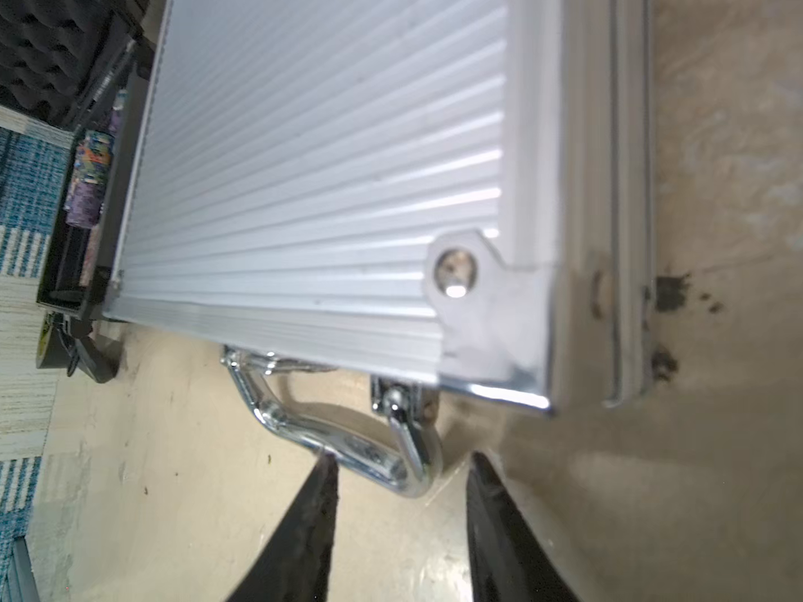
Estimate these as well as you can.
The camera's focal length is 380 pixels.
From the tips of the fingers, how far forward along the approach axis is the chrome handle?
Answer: 1.8 centimetres
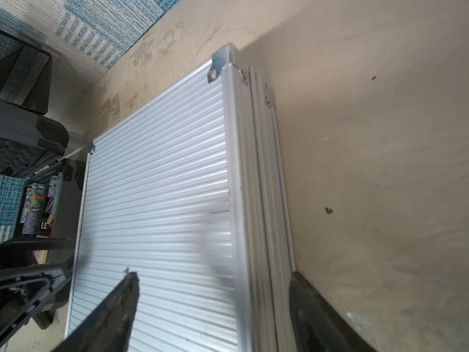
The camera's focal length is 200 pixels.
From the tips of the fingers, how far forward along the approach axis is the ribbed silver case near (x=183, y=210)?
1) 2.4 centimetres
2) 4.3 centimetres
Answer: 2
